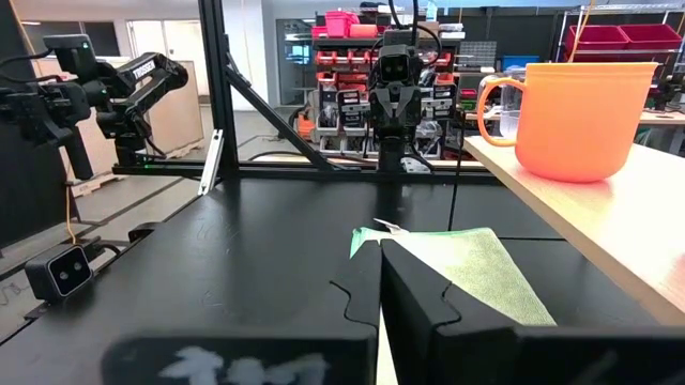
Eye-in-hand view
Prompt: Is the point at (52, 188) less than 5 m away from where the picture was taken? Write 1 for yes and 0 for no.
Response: 1

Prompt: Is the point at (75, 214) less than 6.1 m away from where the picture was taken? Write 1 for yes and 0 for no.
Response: 1

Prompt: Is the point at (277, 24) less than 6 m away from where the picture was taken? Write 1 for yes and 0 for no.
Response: 1

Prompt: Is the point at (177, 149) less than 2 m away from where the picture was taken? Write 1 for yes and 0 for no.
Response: 0

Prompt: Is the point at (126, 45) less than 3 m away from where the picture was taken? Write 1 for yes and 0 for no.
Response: 0

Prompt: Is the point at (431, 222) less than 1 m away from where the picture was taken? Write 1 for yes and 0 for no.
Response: 1

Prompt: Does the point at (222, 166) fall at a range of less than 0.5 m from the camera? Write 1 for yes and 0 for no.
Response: 0

